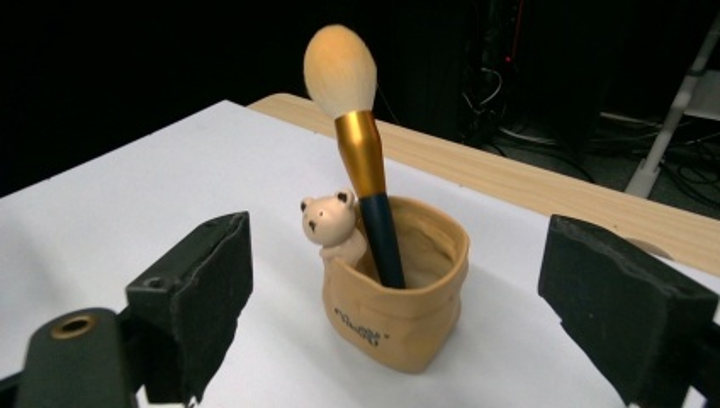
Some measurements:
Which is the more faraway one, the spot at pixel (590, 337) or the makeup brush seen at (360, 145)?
The makeup brush seen at (360, 145).
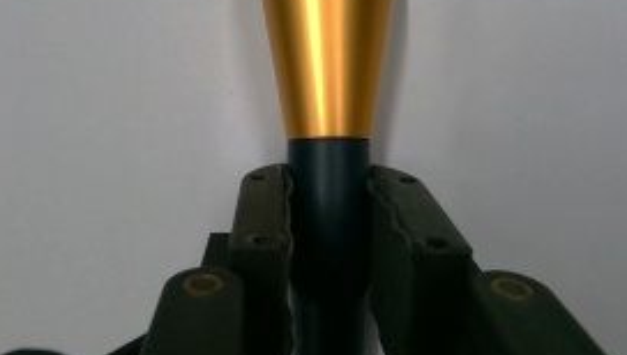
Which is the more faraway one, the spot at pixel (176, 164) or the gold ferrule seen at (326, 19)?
The spot at pixel (176, 164).
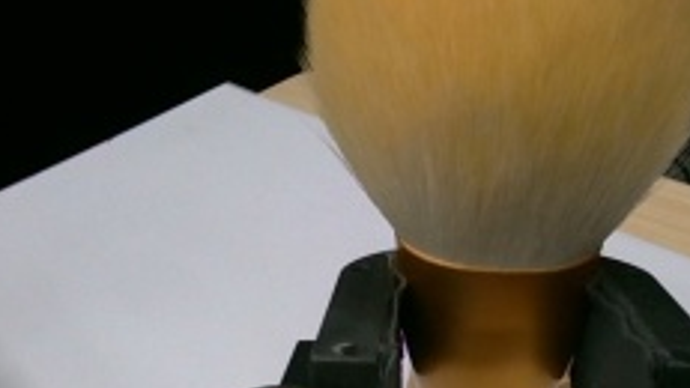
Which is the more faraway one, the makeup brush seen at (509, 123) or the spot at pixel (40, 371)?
The spot at pixel (40, 371).
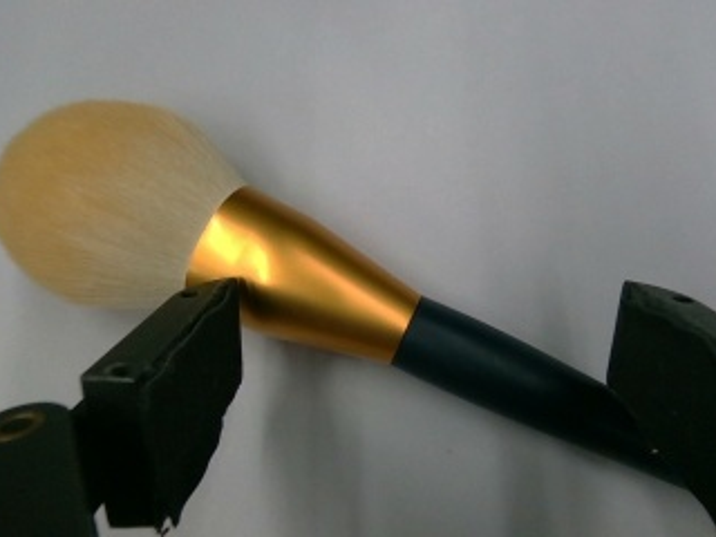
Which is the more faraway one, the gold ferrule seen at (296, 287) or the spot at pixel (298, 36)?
The spot at pixel (298, 36).
